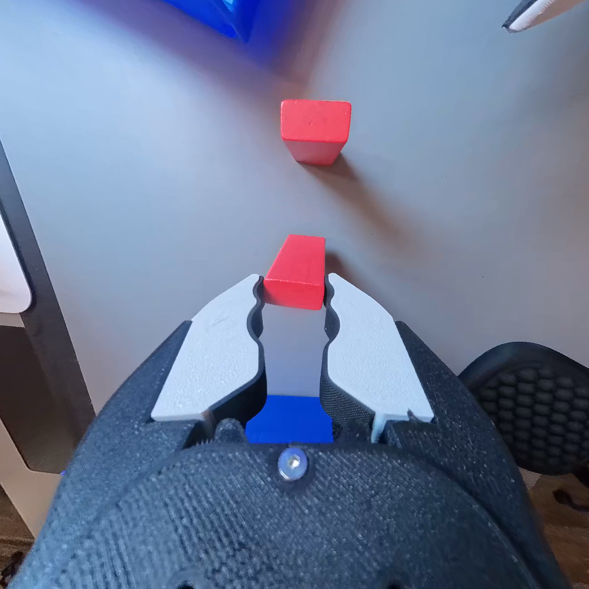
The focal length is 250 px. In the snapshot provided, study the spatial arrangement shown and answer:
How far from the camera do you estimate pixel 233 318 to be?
9.5 centimetres

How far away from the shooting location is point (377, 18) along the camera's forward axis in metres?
0.157

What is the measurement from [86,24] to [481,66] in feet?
0.874

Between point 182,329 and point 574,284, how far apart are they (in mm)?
306

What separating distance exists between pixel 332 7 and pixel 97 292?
29.9 centimetres

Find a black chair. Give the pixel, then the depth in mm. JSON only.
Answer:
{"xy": [535, 414], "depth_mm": 243}

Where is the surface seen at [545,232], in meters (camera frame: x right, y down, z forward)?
(0.201, -0.049, 0.198)

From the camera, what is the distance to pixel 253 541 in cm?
4.0

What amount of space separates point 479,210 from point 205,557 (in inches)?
9.78

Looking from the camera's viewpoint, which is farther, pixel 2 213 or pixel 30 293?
pixel 30 293

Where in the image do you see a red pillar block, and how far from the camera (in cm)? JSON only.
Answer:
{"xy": [298, 271], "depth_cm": 13.0}

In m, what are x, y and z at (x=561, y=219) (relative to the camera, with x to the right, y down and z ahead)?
(0.209, -0.059, 0.193)

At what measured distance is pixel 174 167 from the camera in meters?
0.199

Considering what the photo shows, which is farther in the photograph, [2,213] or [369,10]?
[2,213]

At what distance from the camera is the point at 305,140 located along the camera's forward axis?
10.8cm

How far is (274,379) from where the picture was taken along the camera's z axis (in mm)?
275

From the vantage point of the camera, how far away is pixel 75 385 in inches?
11.70

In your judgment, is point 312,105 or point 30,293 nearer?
point 312,105

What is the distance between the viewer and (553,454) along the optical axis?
26.2 cm
